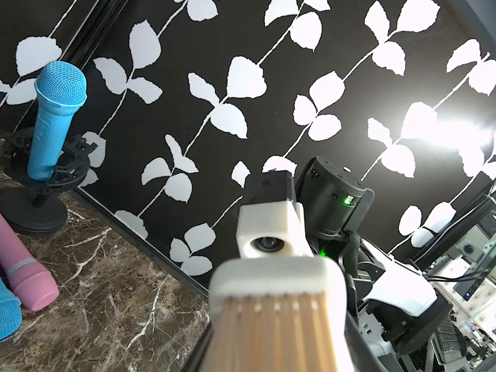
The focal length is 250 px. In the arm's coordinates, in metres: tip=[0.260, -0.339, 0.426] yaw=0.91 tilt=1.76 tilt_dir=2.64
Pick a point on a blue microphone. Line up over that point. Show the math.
Blue microphone: pixel (62, 79)
Spot straight below the gripper: below the image
Error right in the image ≈ -0.271 m
Error up in the image ≈ 0.235 m
Image right, in the arm's axes = (cos(yaw), sin(yaw)) = (cos(0.91), sin(0.91)) = (0.614, 0.790)
Image up, in the arm's axes = (-sin(yaw), cos(yaw)) = (-0.790, 0.614)
Move = error right · image right + error up · image up = -0.271 · (0.614, 0.790) + 0.235 · (-0.790, 0.614) = (-0.352, -0.070) m
Target = tip + move = (0.260, -0.339) + (-0.352, -0.070) = (-0.092, -0.409) m
Distance to move = √((-0.352)² + (-0.070)²) = 0.359 m
Lined up before the move (within 0.02 m)? 0.359 ≥ 0.02, so no
